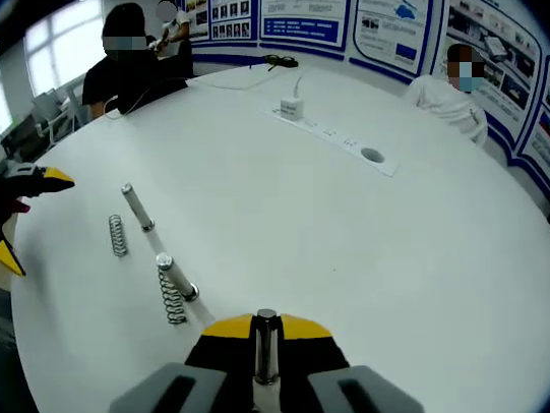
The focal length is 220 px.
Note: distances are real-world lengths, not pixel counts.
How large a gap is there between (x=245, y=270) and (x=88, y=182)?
0.989ft

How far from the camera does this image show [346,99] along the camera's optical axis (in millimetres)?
517

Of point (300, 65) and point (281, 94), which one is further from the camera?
point (300, 65)

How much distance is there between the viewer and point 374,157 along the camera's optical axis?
1.030 ft

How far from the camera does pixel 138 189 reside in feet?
0.787

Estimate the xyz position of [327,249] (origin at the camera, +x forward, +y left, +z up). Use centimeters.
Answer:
(19.5, -5.0, -4.0)

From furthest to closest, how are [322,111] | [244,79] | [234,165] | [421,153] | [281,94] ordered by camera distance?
1. [244,79]
2. [281,94]
3. [322,111]
4. [421,153]
5. [234,165]

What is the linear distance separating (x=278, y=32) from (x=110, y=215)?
264.7cm

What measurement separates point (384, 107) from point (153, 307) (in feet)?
2.231

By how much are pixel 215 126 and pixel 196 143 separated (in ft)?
0.206

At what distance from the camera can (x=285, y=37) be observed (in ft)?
6.157

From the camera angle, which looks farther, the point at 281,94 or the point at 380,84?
the point at 380,84

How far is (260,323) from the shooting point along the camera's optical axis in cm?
10.5

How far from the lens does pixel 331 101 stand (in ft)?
1.589

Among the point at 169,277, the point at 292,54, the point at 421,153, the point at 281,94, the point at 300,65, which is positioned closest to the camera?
the point at 169,277

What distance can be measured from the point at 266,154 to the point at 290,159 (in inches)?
1.35

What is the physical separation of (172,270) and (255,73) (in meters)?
0.754

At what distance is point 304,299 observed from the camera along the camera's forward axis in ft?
0.530

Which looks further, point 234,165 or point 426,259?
point 234,165

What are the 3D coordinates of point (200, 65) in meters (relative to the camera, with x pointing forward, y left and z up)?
(3.118, 1.318, 2.585)

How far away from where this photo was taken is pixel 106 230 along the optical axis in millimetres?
192

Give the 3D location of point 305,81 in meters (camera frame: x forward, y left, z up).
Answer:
(0.608, -0.102, 0.405)

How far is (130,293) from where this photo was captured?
15.0 cm
